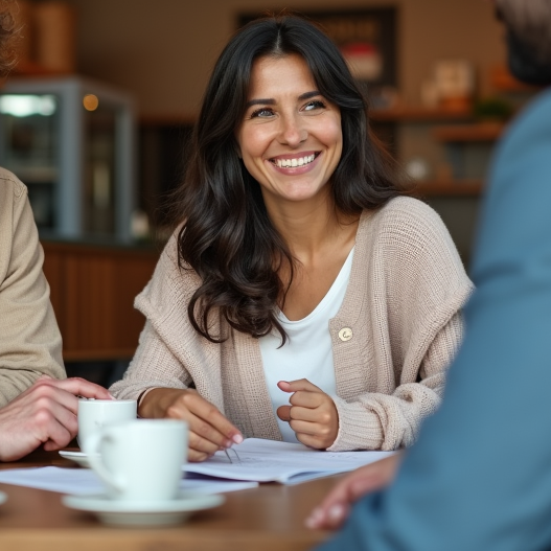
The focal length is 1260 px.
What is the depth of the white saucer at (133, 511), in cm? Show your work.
Edges: (64, 505), (224, 498)
Physical size ~ 13.9 cm
Size in the image = sqrt((224 - 64)**2 + (505 - 498)**2) = 160 px
Distance = focal length * physical size / size in the image = 1260 * 13.9 / 160 = 109.5 cm
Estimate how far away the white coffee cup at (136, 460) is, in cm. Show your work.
Edges: (85, 450), (188, 450)
Physical size ~ 9.1 cm
Size in the image = 188 - 85 = 103 px
Distance = focal length * physical size / size in the image = 1260 * 9.1 / 103 = 111.3 cm
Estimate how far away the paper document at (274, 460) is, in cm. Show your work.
Edges: (183, 467), (391, 453)
Physical size ~ 25.5 cm
Size in the image = sqrt((391 - 183)**2 + (467 - 453)**2) = 208 px
Distance = focal length * physical size / size in the image = 1260 * 25.5 / 208 = 154.5 cm
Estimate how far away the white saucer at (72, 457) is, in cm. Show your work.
Edges: (58, 451), (90, 467)
Physical size ~ 4.4 cm
Size in the image = sqrt((90 - 58)**2 + (467 - 451)**2) = 36 px
Distance = focal length * physical size / size in the image = 1260 * 4.4 / 36 = 154.0 cm
